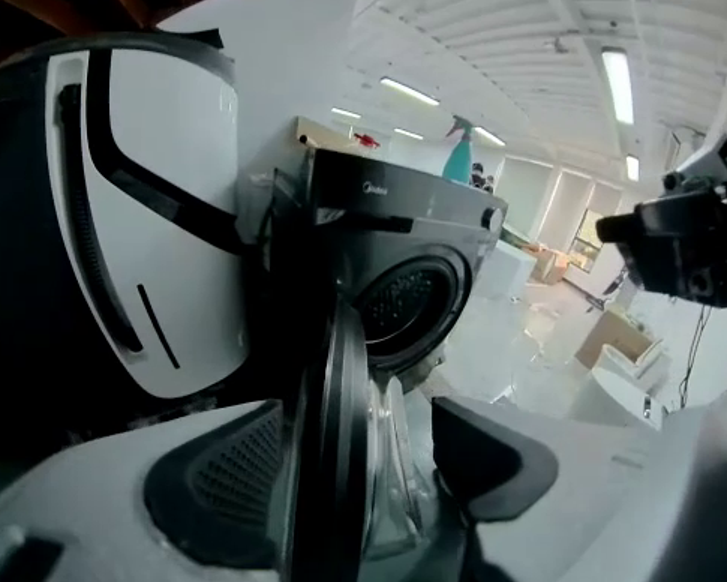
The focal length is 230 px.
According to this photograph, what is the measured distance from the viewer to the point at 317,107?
4.556ft

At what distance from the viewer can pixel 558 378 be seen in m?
1.601

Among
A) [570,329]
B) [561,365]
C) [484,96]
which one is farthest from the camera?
[484,96]

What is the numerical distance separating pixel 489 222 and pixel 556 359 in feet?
7.411

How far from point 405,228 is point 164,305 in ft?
1.717

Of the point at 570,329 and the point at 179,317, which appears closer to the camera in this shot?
the point at 179,317

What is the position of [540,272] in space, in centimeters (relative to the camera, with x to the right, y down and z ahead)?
(345.5, -36.4, 379.4)

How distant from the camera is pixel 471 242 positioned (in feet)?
1.854

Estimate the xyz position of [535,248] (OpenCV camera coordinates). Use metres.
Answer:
(3.359, -0.831, 3.785)

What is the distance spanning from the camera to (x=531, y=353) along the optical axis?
6.128 ft

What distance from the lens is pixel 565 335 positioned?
7.560 ft

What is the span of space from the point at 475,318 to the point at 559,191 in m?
4.828

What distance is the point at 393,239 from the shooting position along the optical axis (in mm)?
442

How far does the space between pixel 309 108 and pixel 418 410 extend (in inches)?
78.75

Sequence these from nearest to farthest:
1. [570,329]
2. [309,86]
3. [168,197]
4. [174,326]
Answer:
[168,197]
[174,326]
[309,86]
[570,329]

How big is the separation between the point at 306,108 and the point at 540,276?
469.5 cm

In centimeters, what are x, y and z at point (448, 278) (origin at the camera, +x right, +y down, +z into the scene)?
(24.2, -3.6, 62.1)

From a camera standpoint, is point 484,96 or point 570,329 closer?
point 570,329

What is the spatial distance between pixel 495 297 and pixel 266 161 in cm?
297.6

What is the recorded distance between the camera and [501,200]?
1.819ft

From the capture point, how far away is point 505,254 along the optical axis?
2672 mm

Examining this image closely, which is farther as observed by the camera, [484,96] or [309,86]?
[484,96]

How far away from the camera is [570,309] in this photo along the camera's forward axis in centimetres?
305.2
